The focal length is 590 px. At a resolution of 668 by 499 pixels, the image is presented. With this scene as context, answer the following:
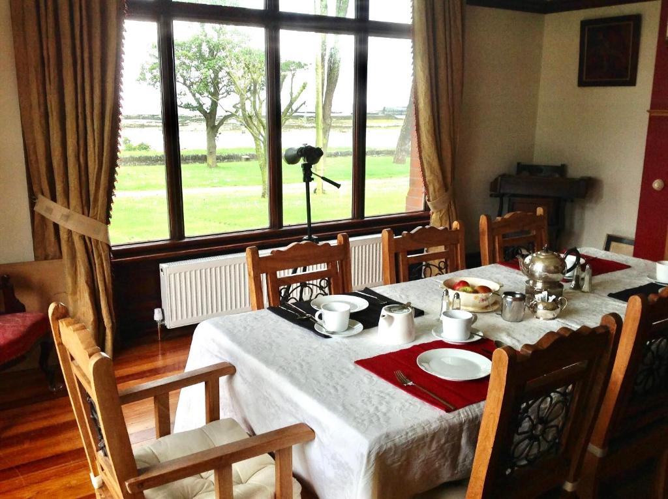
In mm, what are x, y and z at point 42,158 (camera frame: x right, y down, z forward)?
(-1527, -479, 3080)

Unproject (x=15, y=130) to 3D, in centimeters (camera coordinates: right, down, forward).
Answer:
(-167, -62, 308)

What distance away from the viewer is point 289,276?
7.75 ft

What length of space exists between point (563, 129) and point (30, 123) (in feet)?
13.1

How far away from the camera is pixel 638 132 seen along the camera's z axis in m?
4.45

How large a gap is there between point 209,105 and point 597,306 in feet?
8.37

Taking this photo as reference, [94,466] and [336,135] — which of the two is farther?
[336,135]

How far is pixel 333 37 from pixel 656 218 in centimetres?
266

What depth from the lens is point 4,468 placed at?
236cm

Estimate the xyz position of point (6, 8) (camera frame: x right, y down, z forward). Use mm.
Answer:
(-1634, -1206, 2936)

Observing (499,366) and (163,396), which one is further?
(163,396)

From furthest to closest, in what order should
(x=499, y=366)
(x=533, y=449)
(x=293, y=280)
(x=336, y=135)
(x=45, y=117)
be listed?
(x=336, y=135), (x=45, y=117), (x=293, y=280), (x=533, y=449), (x=499, y=366)

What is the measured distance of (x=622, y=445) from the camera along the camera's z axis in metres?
1.72

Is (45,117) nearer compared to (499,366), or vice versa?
(499,366)

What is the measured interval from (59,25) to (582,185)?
3671 millimetres

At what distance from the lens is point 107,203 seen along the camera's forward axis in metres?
3.27

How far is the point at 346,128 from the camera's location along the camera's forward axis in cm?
425

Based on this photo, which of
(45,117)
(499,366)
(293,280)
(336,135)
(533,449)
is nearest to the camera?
(499,366)

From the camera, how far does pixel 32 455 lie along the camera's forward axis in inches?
96.2

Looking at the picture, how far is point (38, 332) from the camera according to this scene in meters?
2.90

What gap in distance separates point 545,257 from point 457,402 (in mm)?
999

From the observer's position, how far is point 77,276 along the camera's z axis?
10.7 ft

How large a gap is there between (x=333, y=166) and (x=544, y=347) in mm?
3137
